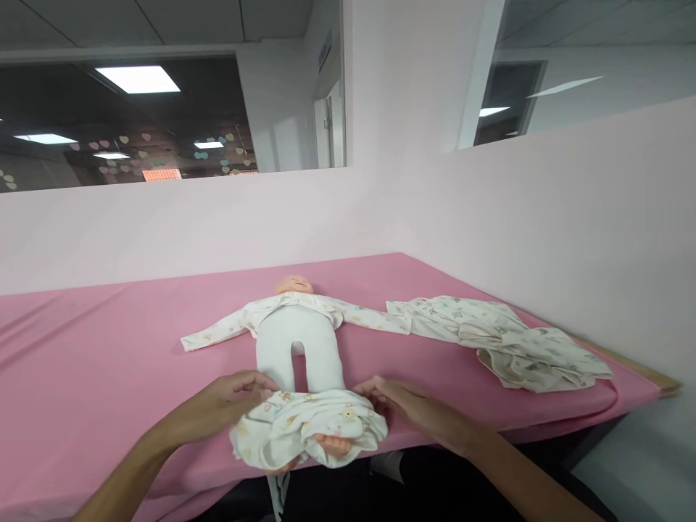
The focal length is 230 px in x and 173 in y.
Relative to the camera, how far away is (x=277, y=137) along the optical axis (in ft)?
6.065

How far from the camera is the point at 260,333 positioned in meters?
0.434

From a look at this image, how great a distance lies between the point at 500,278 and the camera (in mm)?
1221

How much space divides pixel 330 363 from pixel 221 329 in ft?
0.911

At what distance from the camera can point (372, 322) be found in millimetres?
549

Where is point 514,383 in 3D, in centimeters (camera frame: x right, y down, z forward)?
(24.6, 25.3, 43.0)

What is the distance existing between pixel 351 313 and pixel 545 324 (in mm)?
410

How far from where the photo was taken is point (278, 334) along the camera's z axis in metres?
0.427

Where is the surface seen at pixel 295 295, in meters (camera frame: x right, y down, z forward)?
(-0.117, 0.101, 0.492)

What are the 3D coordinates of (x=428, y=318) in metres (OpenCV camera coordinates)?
(0.175, 0.177, 0.590)

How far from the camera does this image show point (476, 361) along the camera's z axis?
481 mm

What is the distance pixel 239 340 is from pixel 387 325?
1.110 feet

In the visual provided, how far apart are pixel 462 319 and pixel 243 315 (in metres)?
0.486

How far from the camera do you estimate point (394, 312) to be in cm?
62.9

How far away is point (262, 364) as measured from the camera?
36.0 cm

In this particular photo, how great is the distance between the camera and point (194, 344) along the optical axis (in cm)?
45.5

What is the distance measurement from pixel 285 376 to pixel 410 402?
0.173 metres
